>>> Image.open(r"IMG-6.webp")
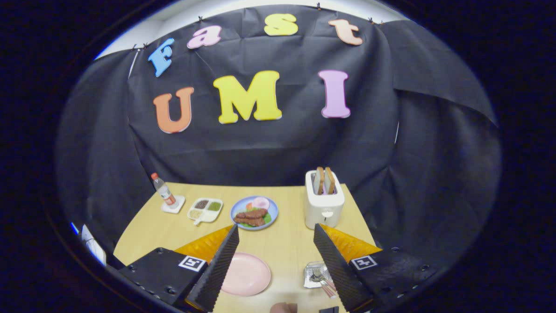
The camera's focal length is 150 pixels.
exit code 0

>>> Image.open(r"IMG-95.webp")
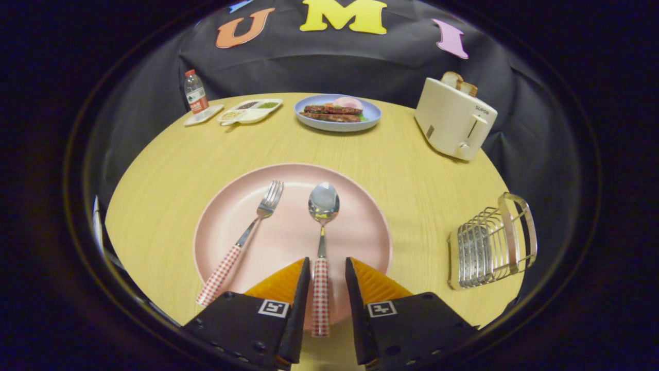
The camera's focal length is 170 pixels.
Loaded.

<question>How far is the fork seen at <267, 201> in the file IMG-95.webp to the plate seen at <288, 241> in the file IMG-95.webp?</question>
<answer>Straight line: 6.4 cm.</answer>
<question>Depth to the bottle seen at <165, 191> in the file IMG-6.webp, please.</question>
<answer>Depth: 55.5 cm.</answer>
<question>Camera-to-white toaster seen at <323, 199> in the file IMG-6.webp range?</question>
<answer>About 45.8 cm from the camera.</answer>
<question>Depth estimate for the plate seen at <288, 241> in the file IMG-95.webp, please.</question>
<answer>The depth is 16.2 cm.</answer>
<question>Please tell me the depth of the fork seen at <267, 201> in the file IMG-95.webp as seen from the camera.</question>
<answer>Around 19.1 cm.</answer>
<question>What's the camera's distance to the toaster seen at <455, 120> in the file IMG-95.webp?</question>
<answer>Around 22.6 cm.</answer>
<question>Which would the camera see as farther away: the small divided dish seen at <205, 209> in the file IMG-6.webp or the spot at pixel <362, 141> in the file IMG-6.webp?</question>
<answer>The spot at pixel <362, 141> in the file IMG-6.webp, it's more distant.</answer>
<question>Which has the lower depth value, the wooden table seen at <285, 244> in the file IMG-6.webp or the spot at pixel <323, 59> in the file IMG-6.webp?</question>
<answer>The wooden table seen at <285, 244> in the file IMG-6.webp is closest.</answer>
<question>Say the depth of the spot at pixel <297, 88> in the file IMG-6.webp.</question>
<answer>Around 69.7 cm.</answer>
